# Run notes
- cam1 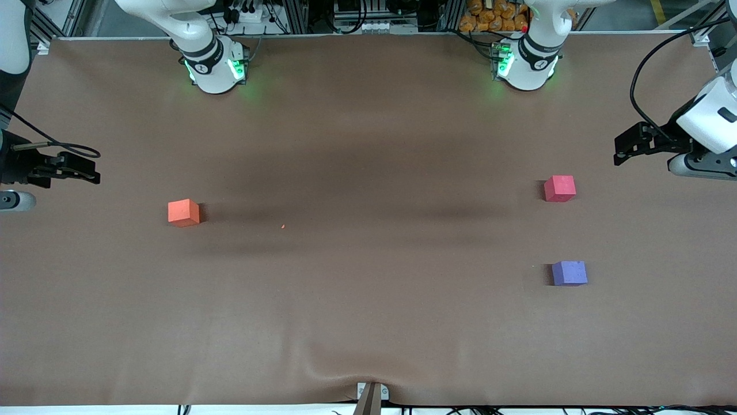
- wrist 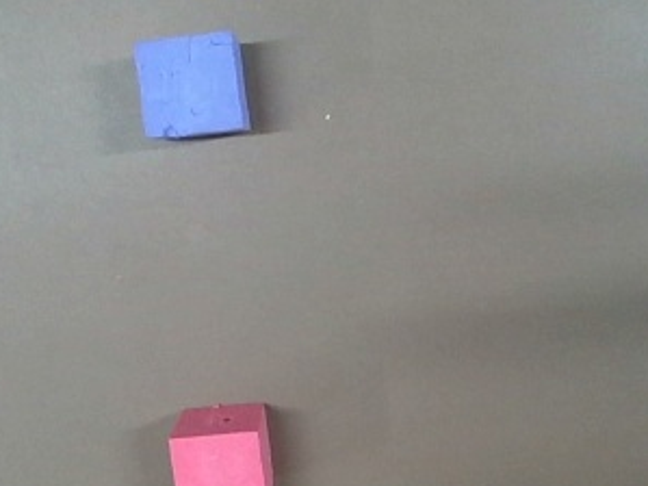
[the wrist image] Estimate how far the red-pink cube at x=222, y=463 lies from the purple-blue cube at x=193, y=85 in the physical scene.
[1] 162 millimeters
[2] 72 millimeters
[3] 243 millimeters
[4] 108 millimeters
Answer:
3
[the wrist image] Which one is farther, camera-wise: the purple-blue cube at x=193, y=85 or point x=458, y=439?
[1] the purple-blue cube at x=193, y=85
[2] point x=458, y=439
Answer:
2
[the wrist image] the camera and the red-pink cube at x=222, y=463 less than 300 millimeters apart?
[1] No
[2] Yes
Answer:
1
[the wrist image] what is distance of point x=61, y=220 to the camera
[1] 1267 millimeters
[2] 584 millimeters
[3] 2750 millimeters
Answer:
2
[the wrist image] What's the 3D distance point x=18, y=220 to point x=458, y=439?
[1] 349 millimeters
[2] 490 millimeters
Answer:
1
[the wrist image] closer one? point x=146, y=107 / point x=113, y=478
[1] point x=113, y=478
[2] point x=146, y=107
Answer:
2
